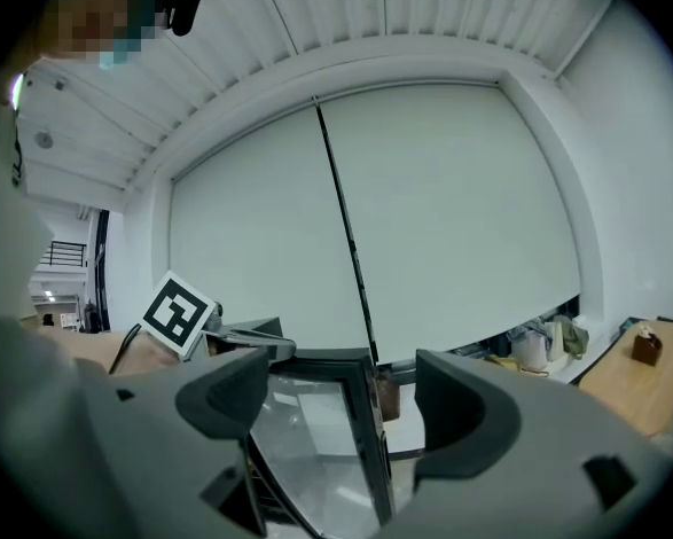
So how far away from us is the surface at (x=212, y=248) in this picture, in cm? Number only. 124.3
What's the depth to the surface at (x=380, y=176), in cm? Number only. 97.8
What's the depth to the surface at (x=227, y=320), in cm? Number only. 119.3
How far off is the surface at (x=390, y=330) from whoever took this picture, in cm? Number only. 93.3
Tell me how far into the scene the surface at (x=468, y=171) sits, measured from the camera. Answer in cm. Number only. 86.4
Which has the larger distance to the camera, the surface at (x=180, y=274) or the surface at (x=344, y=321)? surface at (x=180, y=274)
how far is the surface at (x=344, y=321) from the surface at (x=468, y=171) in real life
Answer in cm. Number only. 125.2
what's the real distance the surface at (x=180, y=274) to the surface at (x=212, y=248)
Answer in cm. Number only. 52.5
